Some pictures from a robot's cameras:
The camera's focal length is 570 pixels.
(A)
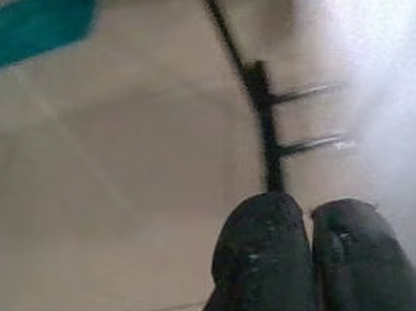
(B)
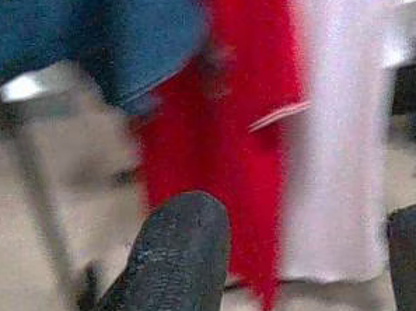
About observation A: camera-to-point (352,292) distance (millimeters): 66
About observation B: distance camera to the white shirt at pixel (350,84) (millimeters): 767
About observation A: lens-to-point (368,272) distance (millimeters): 66
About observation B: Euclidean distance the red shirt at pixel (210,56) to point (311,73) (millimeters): 149
